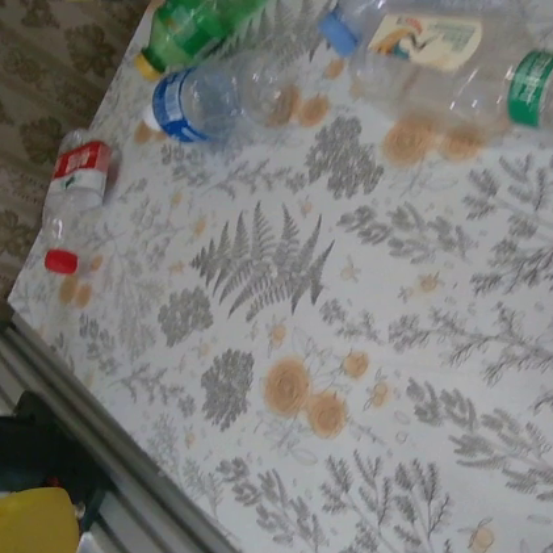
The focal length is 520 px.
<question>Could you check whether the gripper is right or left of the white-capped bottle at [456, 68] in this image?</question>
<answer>left</answer>
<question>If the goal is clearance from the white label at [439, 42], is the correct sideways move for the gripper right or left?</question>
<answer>left</answer>
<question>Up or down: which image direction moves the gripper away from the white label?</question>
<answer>down</answer>
